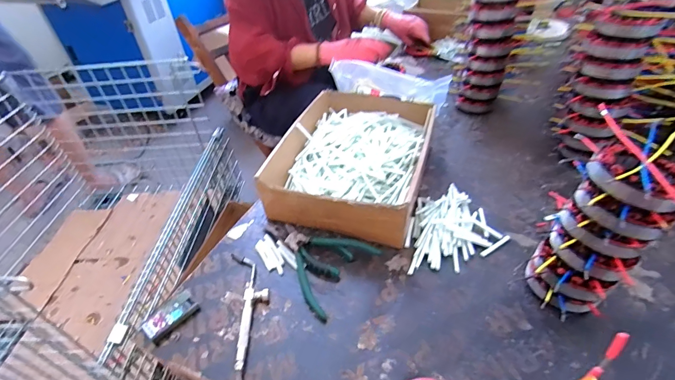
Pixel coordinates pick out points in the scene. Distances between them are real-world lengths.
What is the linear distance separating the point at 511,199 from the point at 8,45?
152.3cm

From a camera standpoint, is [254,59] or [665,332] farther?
[254,59]

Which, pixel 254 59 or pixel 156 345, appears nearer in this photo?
pixel 156 345

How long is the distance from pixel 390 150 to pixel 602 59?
366mm

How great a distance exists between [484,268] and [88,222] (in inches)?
51.16

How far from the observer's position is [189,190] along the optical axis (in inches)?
38.42

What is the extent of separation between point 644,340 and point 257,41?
0.953 m

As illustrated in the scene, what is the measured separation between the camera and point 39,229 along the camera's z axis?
3.879 ft

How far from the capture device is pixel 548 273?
0.432 m

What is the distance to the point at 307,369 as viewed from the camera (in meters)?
0.413

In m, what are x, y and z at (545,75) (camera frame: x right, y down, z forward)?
(0.517, -0.285, 0.885)

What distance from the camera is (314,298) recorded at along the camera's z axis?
0.481m

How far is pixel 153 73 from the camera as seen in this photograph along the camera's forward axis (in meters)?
1.073

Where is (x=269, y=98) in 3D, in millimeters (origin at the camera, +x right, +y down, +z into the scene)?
(-197, -265, 1031)

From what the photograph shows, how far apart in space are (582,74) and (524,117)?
0.663 feet

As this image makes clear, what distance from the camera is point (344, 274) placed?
510mm

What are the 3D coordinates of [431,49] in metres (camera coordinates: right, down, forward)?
(0.290, -0.432, 1.092)

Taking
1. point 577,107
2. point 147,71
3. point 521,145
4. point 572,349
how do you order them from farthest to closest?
point 147,71
point 521,145
point 577,107
point 572,349

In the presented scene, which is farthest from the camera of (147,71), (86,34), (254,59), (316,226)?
(86,34)

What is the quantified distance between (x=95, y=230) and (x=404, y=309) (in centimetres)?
119.0

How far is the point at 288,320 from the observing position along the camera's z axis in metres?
0.461

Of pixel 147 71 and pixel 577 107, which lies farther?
pixel 147 71

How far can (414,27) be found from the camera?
1.053 m
